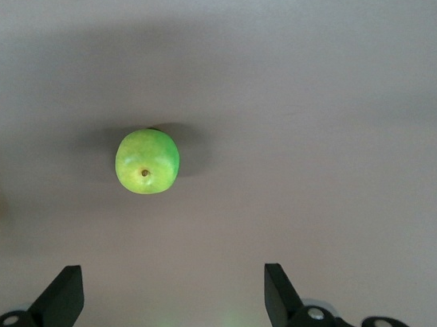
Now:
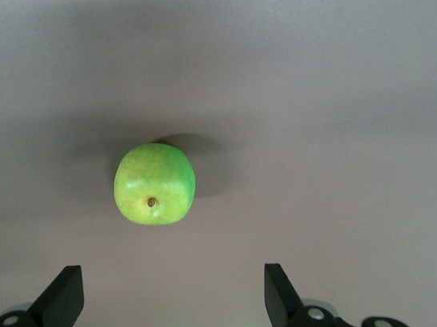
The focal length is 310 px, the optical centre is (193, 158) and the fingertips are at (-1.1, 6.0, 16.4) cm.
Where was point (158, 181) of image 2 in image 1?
[149, 154]
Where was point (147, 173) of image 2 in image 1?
[141, 149]
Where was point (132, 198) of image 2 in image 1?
[130, 169]
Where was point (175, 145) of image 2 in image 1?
[165, 132]
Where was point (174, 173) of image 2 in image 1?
[162, 149]
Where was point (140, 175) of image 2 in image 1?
[136, 150]
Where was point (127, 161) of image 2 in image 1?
[126, 140]
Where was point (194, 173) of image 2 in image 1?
[178, 152]
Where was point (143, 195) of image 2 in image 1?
[138, 166]
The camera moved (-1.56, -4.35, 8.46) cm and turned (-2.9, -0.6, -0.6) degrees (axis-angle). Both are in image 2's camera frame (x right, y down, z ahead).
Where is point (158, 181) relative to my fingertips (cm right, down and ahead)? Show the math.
Match in image 1: (149, 154)
Lens distortion: small
With the camera's turn undone = (149, 154) rotated by (2.9, 0.6, 0.6) degrees = (152, 138)
Shift in y = 138 - 181 = -43 px
Pixels from centre = 138 - 158 = -20 px
Depth = (focal length · move down - pixels from centre · move ahead) / shift = (310 · (-4.35) - (-20) · 8.46) / (-43) = (-1348.5 - (-169.2)) / (-43) = -1179.3 / (-43) = 27.4 cm
Right of the camera = (x - centre x) · depth / focal length = (158 - 193) · 27.4 / 310 = -3.1 cm
Down from the camera = (y - centre y) · depth / focal length = (181 - 158) · 27.4 / 310 = 2.0 cm
From the fingertips = (right, down, depth) - fingertips = (-3.1, 2.0, 27.4) - (-1.1, 6.0, 16.4) = (-2.0, -4.0, 11.0) cm
Is that point where the fingertips would close? no
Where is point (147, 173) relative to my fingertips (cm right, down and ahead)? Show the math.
Match in image 1: (141, 149)
Lens distortion: small
With the camera's turn undone = (141, 149) rotated by (2.9, 0.6, 0.6) degrees = (144, 133)
Shift in y = 133 - 173 = -40 px
Pixels from centre = 133 - 158 = -25 px
Depth = (focal length · move down - pixels from centre · move ahead) / shift = (310 · (-4.35) - (-25) · 8.46) / (-40) = (-1348.5 - (-211.5)) / (-40) = -1137 / (-40) = 28.4 cm
Right of the camera = (x - centre x) · depth / focal length = (147 - 193) · 28.4 / 310 = -4.2 cm
Down from the camera = (y - centre y) · depth / focal length = (173 - 158) · 28.4 / 310 = 1.4 cm
From the fingertips = (right, down, depth) - fingertips = (-4.2, 1.4, 28.4) - (-1.1, 6.0, 16.4) = (-3.1, -4.6, 12.0) cm
Is that point where the fingertips would close? no
